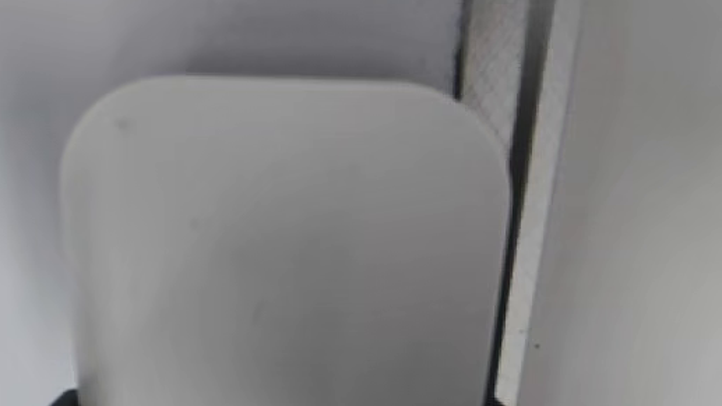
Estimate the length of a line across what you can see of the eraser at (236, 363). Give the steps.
Real size: about 6.1 cm
Edges: (78, 363), (488, 363)
Apparent size = 488 - 78 = 410 px
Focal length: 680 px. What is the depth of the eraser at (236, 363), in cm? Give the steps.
Distance = focal length * real size / apparent size = 680 * 6.1 / 410 = 10.1 cm
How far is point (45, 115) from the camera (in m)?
0.120
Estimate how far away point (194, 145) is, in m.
0.092
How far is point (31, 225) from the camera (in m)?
0.129
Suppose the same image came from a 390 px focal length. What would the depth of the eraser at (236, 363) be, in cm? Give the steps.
Distance = focal length * real size / apparent size = 390 * 6.1 / 410 = 5.8 cm
